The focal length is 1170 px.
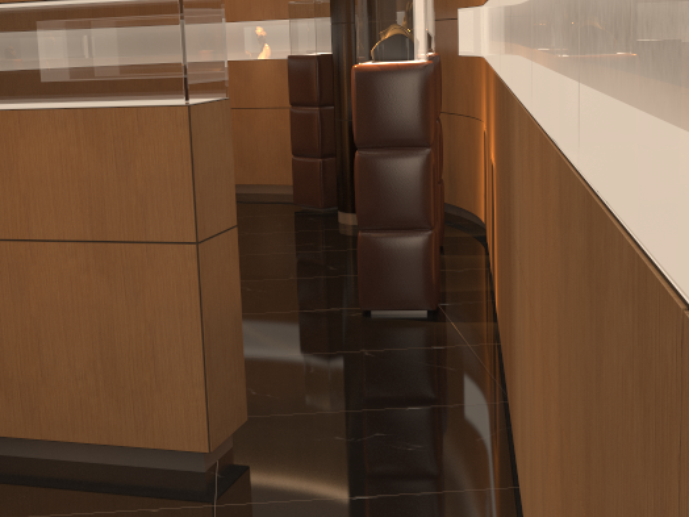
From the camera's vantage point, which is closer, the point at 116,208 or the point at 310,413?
the point at 116,208

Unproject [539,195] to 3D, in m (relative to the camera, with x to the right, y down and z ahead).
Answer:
(0.46, -0.15, 2.77)

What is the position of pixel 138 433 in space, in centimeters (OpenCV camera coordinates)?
(-82, 69, 459)

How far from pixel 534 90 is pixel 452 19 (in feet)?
24.7

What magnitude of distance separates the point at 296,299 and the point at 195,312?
3.17 meters

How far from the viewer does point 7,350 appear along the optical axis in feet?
15.4

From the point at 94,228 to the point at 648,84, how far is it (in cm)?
354

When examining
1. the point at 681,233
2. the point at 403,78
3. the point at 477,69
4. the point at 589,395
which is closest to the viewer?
the point at 681,233

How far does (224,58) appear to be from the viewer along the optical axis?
15.0 ft

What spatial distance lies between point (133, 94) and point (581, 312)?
2.84 metres

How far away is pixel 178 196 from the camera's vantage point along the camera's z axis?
435 cm

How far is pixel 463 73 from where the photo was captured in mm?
10151

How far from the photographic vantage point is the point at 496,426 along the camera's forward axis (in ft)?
16.5

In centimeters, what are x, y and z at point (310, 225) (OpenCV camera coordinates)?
(-30, -30, 1048)

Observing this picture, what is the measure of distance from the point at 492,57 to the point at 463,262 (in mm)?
2133

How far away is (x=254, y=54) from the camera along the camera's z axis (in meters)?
12.4

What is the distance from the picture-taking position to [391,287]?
6.98m

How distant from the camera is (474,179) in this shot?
396 inches

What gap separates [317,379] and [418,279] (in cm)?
138

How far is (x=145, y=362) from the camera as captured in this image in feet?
14.8

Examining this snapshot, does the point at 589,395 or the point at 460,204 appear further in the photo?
the point at 460,204

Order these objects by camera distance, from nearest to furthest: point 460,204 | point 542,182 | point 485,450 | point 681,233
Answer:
point 681,233 → point 542,182 → point 485,450 → point 460,204

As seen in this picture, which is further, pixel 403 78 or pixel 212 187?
pixel 403 78
